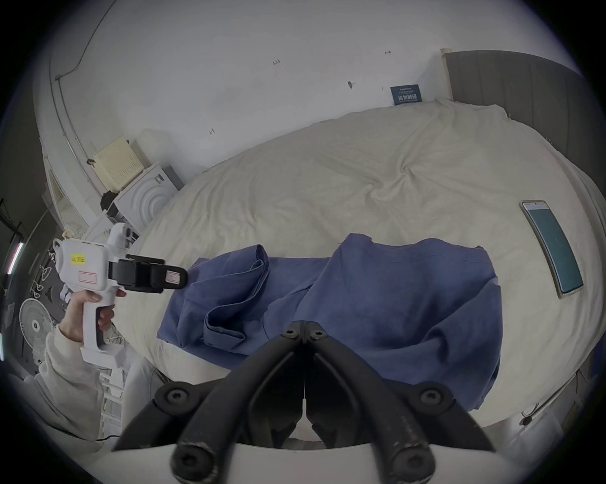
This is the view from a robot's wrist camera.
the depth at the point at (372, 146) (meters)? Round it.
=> 0.40m
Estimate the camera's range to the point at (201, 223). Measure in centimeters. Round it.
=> 49cm
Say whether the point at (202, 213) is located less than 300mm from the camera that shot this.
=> No
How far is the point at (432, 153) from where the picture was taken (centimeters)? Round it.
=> 28cm
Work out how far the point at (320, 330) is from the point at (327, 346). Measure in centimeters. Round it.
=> 2cm
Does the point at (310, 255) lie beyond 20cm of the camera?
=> Yes
